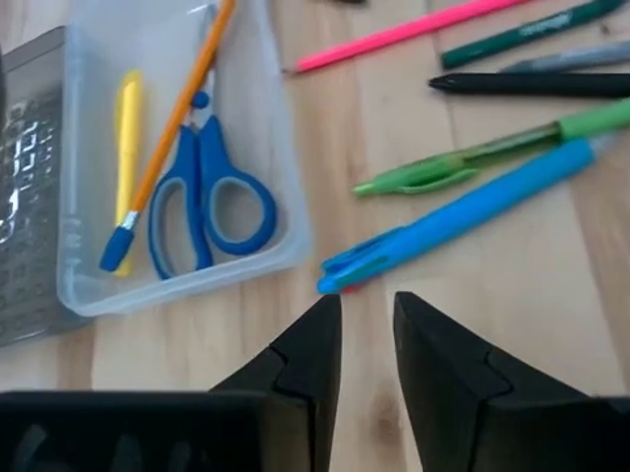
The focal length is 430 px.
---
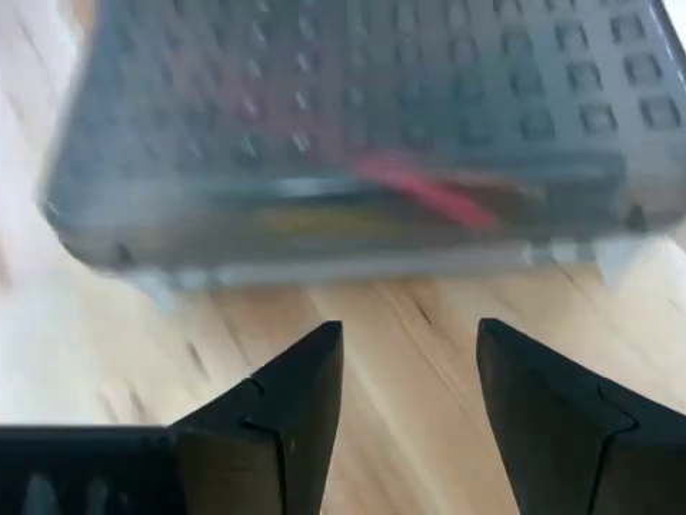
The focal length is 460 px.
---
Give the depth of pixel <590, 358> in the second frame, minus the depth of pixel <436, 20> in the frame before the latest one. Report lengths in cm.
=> -6.7 cm
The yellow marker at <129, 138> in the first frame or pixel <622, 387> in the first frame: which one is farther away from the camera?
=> the yellow marker at <129, 138> in the first frame
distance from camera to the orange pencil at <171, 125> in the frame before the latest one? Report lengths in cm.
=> 25.6 cm
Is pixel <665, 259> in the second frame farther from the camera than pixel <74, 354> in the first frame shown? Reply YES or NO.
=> NO
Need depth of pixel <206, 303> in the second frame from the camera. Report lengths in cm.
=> 19.3 cm
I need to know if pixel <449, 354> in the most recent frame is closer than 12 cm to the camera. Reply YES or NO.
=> NO
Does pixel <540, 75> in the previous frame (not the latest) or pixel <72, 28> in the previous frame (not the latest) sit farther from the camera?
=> pixel <72, 28> in the previous frame (not the latest)
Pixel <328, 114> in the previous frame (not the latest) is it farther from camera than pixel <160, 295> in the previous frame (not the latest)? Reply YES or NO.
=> YES
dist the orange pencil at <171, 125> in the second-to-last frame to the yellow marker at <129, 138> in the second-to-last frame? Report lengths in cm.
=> 3.4 cm
